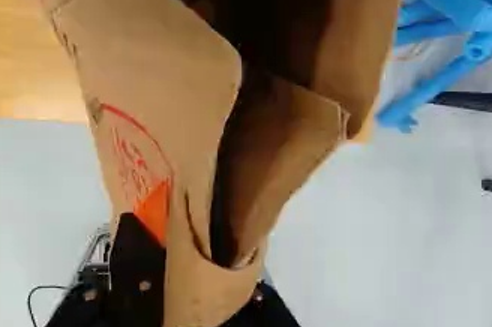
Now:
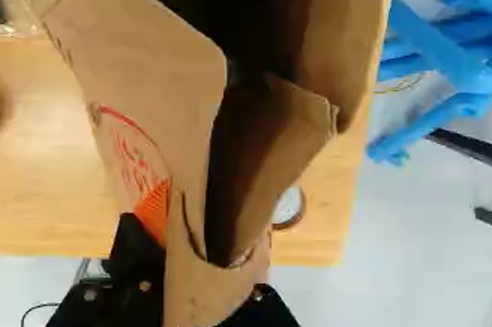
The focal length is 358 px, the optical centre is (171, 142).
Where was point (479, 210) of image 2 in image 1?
[486, 181]
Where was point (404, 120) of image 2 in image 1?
[412, 86]
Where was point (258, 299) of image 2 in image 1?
on the gripper
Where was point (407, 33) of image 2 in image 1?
out of view
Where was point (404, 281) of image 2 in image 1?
[415, 255]
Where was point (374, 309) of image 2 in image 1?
[385, 285]
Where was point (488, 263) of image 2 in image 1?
out of view
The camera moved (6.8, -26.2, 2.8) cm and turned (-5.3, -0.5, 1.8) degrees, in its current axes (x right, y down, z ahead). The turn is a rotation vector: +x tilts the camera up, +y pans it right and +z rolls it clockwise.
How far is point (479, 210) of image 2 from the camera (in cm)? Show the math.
Match in image 1: (486, 181)
Lens distortion: too large to triangulate
Estimated depth ≈ 129.8 cm
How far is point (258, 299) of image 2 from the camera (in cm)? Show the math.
Match in image 1: it moves with the camera, so can't triangulate
Estimated depth ≈ 11.9 cm
